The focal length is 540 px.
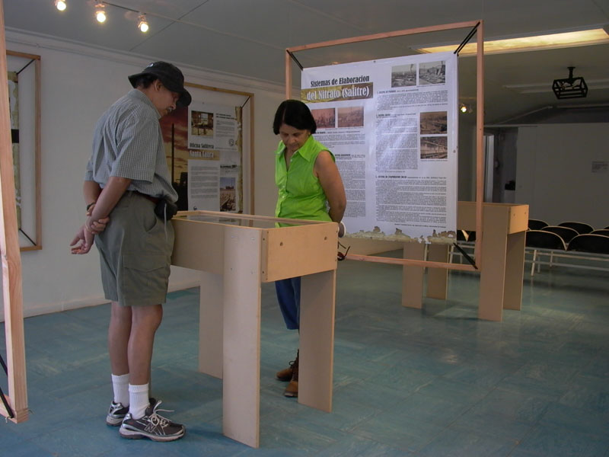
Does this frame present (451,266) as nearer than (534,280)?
Yes

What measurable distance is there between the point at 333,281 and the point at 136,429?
1106 mm

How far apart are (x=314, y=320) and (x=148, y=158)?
1130 mm

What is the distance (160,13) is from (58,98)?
1132mm

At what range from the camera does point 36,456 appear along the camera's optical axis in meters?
2.21

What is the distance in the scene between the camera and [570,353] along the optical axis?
3682mm

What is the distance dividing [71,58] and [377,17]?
2607mm

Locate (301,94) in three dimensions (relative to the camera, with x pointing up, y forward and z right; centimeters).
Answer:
(101, 404, -2)

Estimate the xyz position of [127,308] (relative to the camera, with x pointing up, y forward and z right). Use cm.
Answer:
(-36, 242, -79)

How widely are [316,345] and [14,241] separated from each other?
1551 mm

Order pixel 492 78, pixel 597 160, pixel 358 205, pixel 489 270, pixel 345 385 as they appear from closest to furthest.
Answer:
pixel 345 385, pixel 358 205, pixel 489 270, pixel 492 78, pixel 597 160

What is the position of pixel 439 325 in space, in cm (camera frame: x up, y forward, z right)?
(-78, 436, 109)

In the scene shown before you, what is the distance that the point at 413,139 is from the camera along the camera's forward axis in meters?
3.58

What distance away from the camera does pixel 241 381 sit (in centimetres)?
236

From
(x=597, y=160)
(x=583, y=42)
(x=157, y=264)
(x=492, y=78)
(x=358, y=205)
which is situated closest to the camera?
(x=157, y=264)

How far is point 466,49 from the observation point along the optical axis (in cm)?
595

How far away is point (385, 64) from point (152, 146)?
78.2 inches

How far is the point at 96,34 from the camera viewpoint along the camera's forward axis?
447cm

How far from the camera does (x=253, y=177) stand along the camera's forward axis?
251 inches

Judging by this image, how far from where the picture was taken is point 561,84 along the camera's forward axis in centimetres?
713

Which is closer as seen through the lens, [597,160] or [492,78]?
[492,78]

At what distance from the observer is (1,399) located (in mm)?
1641

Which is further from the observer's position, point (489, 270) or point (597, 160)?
point (597, 160)
